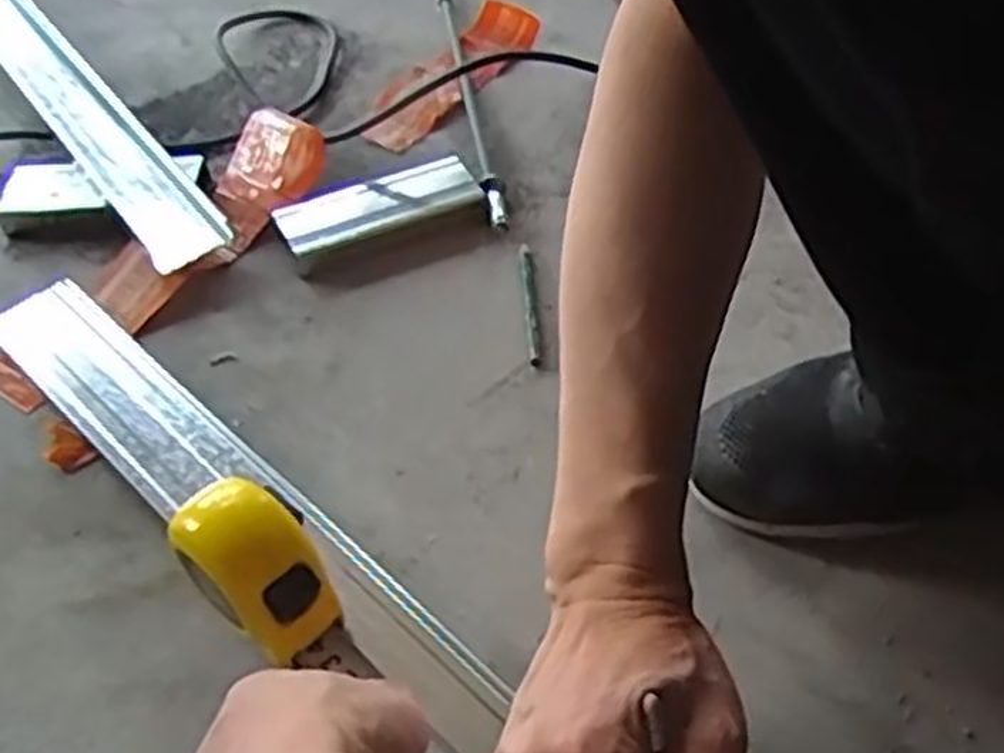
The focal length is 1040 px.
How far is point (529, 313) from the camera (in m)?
0.621
